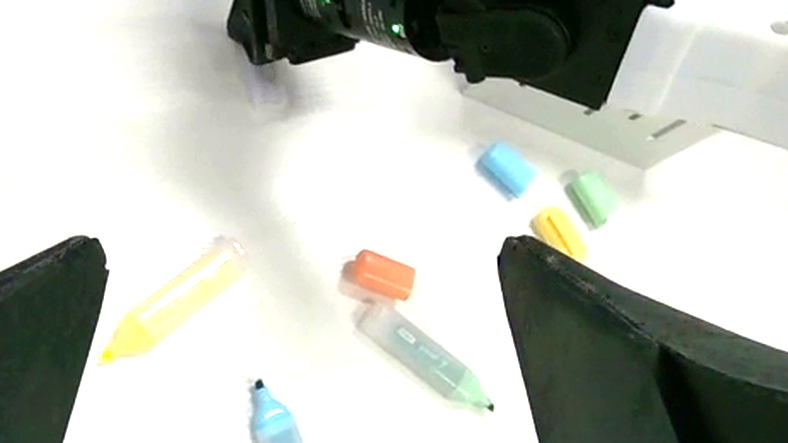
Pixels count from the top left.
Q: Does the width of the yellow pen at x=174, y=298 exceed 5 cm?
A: No.
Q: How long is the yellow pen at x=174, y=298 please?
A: 10.3 cm.
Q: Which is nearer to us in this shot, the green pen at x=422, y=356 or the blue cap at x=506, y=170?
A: The green pen.
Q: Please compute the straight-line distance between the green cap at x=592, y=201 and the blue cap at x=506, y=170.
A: 8.1 cm.
